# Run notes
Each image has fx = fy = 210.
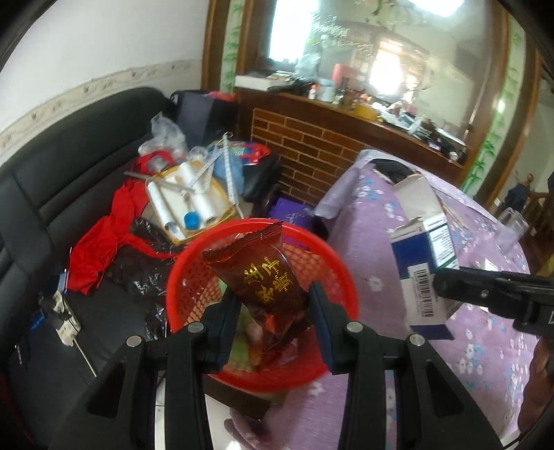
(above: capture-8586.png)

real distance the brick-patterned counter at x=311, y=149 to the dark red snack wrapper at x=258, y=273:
95.4 centimeters.
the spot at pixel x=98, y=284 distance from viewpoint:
49.1 centimeters.
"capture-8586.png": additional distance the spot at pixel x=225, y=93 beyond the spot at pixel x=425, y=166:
19.7 centimeters.
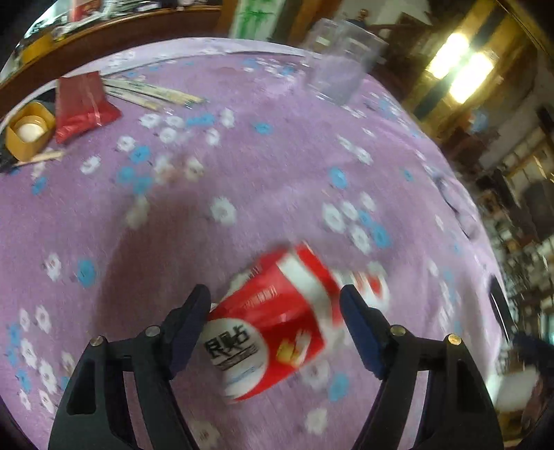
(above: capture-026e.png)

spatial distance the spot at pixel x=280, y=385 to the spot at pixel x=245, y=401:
2.6 centimeters.
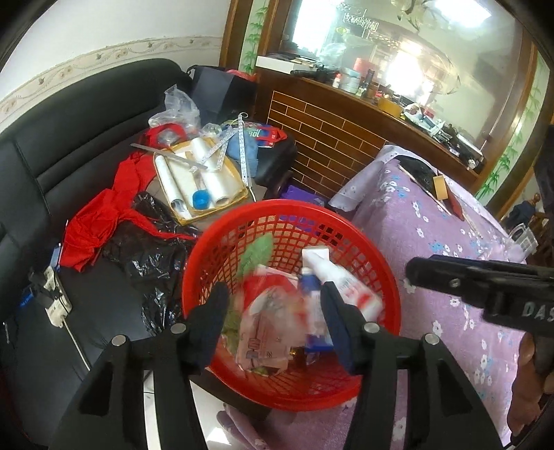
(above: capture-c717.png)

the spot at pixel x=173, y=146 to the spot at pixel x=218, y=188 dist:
27.2 centimeters.
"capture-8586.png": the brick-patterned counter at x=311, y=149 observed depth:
94.6 centimeters.
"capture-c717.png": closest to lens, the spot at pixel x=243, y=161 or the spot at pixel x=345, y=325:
The spot at pixel x=345, y=325.
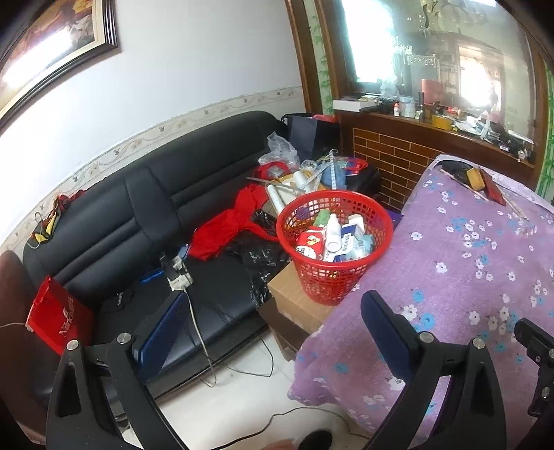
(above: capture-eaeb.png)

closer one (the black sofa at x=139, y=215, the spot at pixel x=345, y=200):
The spot at pixel x=345, y=200.
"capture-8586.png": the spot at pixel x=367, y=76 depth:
77.4 centimeters.
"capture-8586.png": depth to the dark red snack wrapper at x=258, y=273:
10.5 centimeters.
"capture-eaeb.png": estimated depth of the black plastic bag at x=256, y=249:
82.7 centimeters.
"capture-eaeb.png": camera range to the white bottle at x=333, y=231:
39.1 centimeters.
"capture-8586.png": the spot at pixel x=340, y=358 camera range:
6.4 centimeters.
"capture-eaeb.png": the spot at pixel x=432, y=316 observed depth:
21.9 centimeters.
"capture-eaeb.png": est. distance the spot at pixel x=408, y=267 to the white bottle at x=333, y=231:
15.5 centimeters.
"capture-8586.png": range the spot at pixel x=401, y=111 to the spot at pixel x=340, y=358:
109.6 centimeters.
